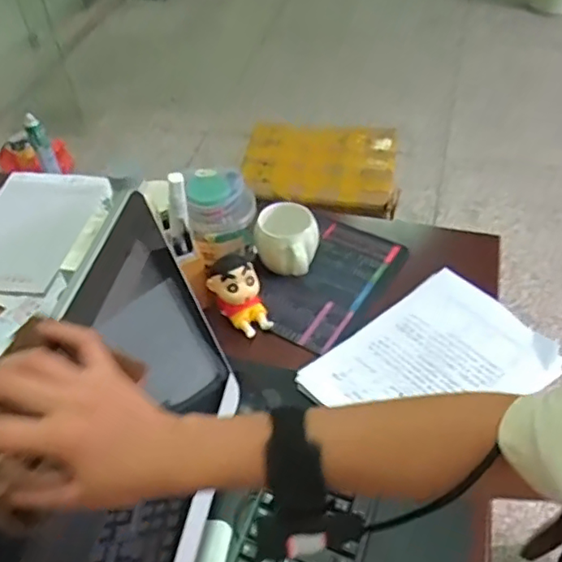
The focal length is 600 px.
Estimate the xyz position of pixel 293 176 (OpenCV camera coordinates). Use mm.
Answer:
(28, -237, 1381)

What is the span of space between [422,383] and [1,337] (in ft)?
1.959

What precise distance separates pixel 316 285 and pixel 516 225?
143.9 cm

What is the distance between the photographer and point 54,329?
0.389 metres

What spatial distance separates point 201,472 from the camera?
0.370 m

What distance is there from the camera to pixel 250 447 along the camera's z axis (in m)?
0.375

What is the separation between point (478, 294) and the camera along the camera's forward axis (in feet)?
2.881

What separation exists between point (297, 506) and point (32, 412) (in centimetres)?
17.6

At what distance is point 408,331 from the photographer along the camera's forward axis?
841 millimetres

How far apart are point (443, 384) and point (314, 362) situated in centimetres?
16.9

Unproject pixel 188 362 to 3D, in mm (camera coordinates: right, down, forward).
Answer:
(-135, 118, 865)

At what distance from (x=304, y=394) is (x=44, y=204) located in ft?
1.990

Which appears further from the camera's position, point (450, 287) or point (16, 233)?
point (16, 233)

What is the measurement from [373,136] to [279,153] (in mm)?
257

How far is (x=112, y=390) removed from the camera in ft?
1.238

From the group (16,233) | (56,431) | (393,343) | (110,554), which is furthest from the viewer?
(16,233)

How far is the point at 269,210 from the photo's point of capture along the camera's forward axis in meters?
0.878

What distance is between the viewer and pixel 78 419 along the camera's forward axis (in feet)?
1.150

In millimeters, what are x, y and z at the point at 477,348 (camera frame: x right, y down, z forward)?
(266, 92, 815)

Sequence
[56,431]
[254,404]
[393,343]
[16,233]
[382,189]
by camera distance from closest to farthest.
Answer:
[56,431], [254,404], [393,343], [16,233], [382,189]

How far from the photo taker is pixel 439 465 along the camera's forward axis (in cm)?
36.1

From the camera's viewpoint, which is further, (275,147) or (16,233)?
(275,147)

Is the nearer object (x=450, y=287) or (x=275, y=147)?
(x=450, y=287)
